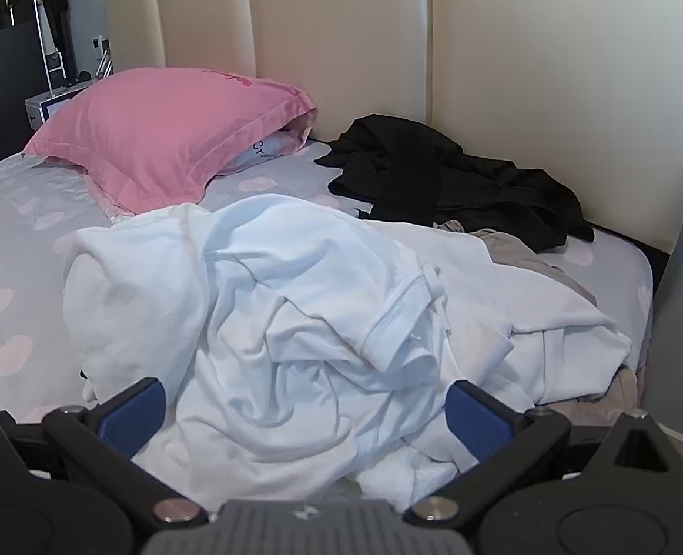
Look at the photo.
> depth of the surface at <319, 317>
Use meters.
approximately 0.281 meters
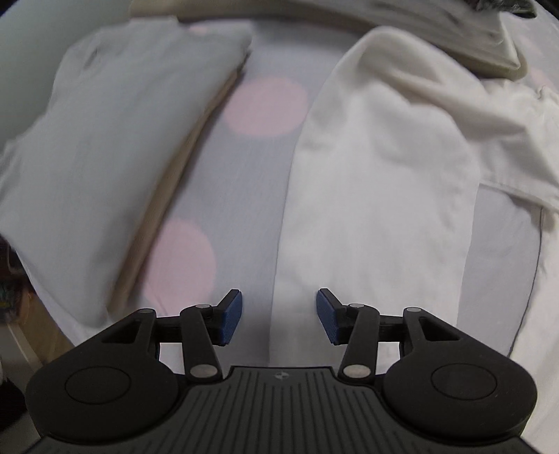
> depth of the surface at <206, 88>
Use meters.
approximately 0.176 meters
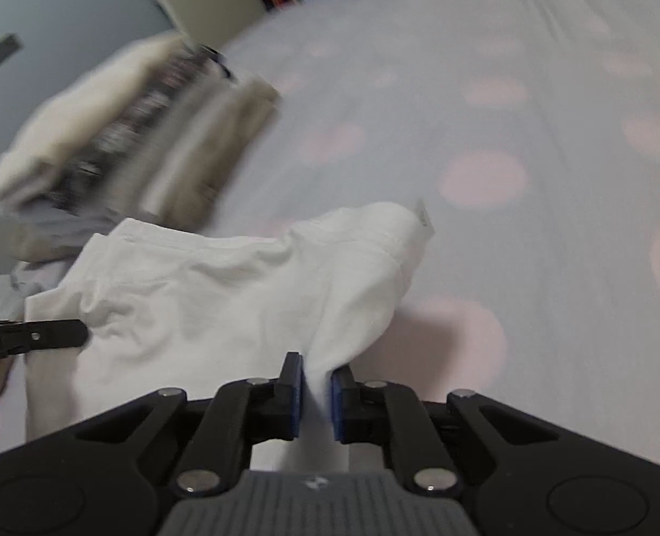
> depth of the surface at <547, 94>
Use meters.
approximately 0.340 meters
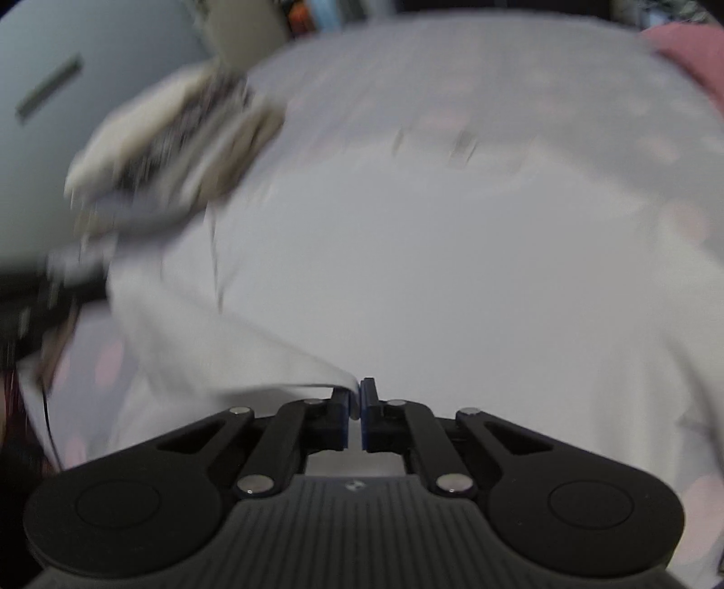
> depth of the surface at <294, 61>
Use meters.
approximately 0.919 meters
